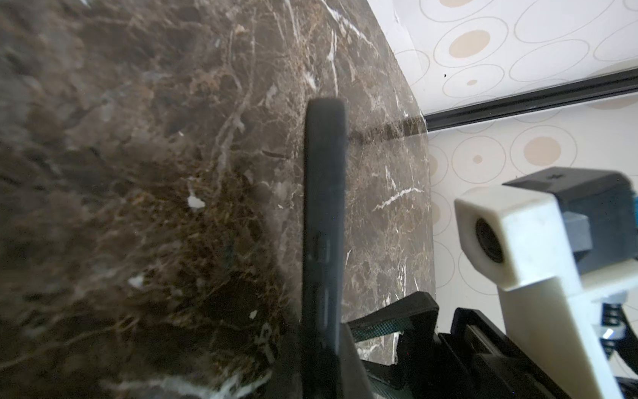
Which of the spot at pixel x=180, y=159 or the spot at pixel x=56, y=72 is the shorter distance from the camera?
spot at pixel x=56, y=72
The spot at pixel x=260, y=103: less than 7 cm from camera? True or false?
False.
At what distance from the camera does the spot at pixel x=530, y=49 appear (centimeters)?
41.8
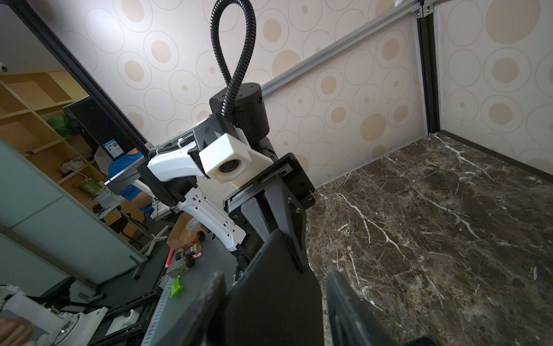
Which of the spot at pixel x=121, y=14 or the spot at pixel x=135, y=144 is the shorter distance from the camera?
spot at pixel x=121, y=14
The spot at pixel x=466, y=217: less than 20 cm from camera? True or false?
False.
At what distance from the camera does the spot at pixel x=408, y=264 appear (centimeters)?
45.2
